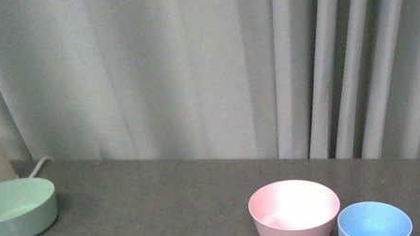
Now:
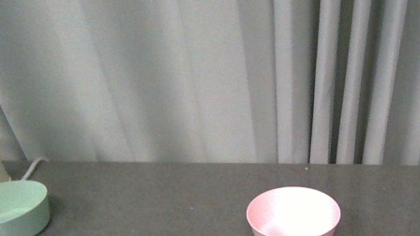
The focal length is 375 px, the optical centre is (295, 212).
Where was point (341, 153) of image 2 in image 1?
[341, 147]
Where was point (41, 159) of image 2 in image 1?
[47, 158]
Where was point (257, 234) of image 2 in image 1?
[259, 226]
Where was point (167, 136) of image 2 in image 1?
[169, 134]
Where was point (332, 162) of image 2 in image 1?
[331, 156]
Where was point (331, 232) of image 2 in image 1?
[331, 223]
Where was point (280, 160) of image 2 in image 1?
[281, 155]
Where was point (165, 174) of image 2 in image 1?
[168, 171]
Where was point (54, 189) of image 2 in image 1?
[61, 187]
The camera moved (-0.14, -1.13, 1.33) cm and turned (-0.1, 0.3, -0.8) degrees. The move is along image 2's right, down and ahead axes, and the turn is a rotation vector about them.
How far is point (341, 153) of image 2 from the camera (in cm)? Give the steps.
In image 1: (341, 147)
Lens distortion: small
Without the rotation = (341, 147) rotated by (0.1, -0.3, 0.8) degrees = (340, 147)
Disparity in y = 147 - 153 = -6 px, too small to triangulate
Depth by eye ~ 68.5 cm
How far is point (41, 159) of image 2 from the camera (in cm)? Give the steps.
In image 1: (47, 158)
Lens distortion: small
Without the rotation = (47, 158) rotated by (0.1, -0.3, 0.8) degrees = (45, 154)
Disparity in y = 154 - 159 = -5 px, too small to triangulate
Depth by eye ~ 72.0 cm
